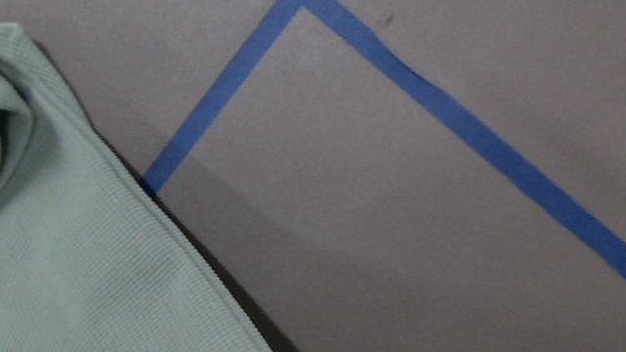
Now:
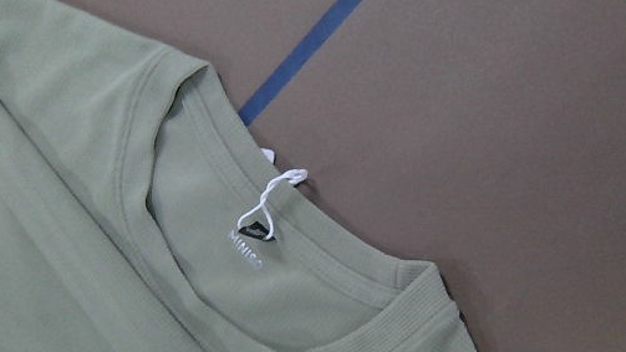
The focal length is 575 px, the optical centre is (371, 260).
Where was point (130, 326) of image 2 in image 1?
out of view
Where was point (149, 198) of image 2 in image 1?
out of view
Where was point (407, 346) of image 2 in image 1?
out of view
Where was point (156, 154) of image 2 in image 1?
out of view
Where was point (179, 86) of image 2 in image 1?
out of view
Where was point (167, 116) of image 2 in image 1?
out of view
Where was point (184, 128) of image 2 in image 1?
out of view
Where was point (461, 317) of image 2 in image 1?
out of view
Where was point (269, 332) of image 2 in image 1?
out of view
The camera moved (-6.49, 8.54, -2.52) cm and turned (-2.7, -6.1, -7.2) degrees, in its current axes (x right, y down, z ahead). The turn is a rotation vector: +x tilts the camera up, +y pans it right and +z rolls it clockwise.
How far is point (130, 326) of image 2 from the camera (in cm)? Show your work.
Same point in image 1: out of view, so can't triangulate
Depth by eye ≈ 32.6 cm
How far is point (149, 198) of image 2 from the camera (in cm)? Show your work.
Same point in image 1: out of view, so can't triangulate
Depth by eye ≈ 32.0 cm
